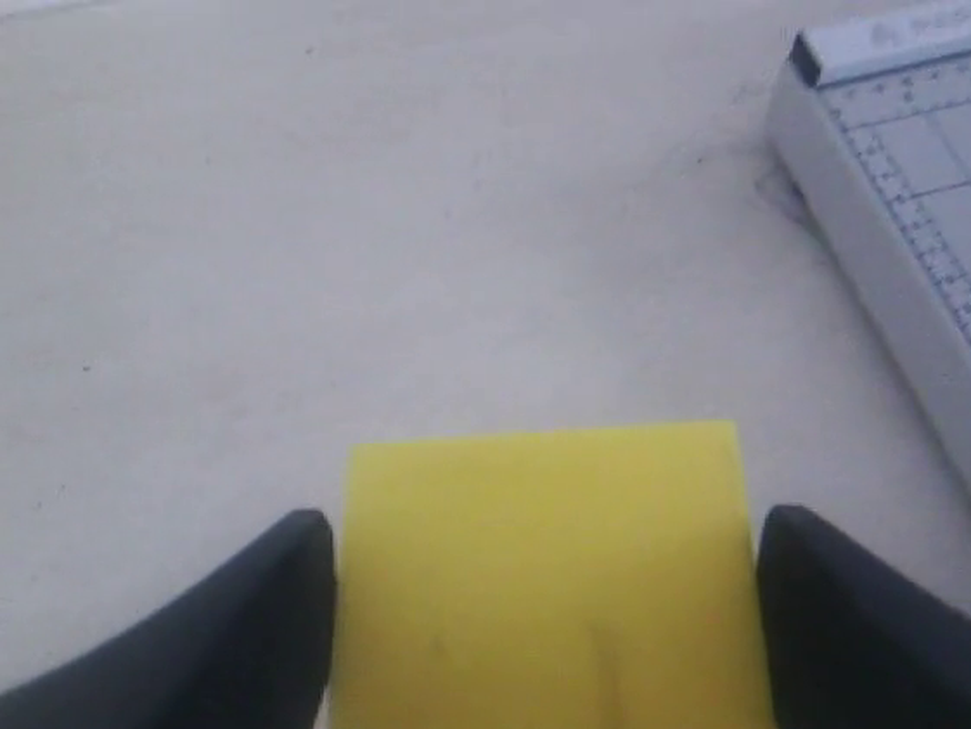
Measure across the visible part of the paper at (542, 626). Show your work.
Actual size ≈ 5.8 cm
Endpoints: (340, 626), (758, 626)
Apparent size = 758 - 340 = 418 px
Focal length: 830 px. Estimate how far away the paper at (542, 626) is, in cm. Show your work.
Depth = focal length * actual size / apparent size = 830 * 5.8 / 418 = 11.5 cm
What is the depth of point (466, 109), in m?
0.327
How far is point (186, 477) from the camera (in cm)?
25.5
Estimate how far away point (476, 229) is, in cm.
30.0
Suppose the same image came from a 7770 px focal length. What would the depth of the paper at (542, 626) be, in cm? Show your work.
Depth = focal length * actual size / apparent size = 7770 * 5.8 / 418 = 107.8 cm
